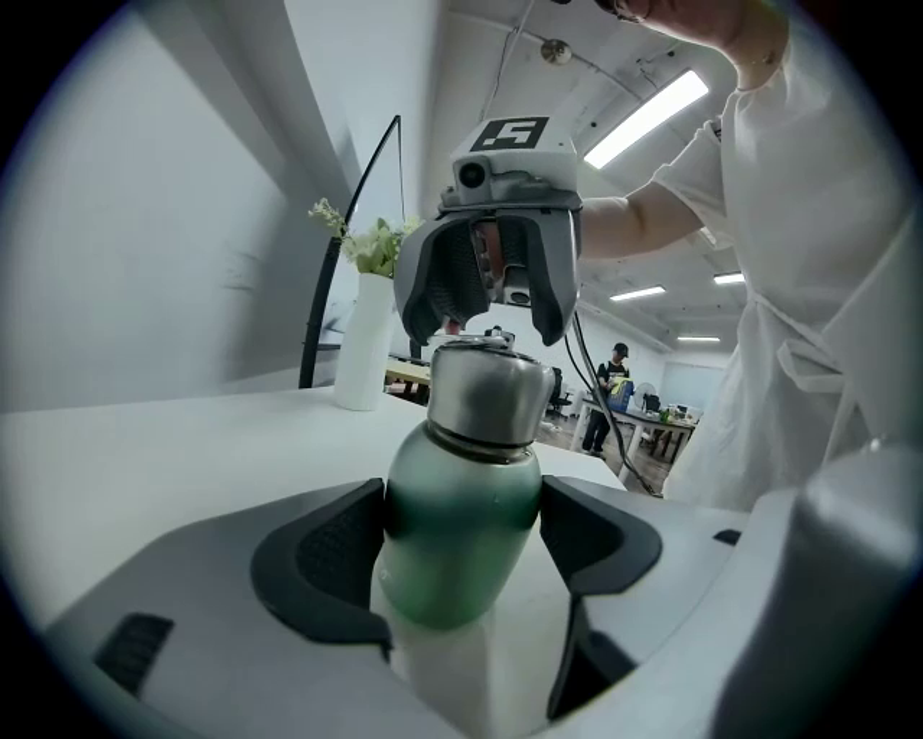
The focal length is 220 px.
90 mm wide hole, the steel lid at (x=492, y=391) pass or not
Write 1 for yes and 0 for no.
1

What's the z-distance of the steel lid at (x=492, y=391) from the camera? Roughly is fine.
Maybe 84 mm.

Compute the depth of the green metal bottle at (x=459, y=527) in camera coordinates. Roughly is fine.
The depth is 77 mm.

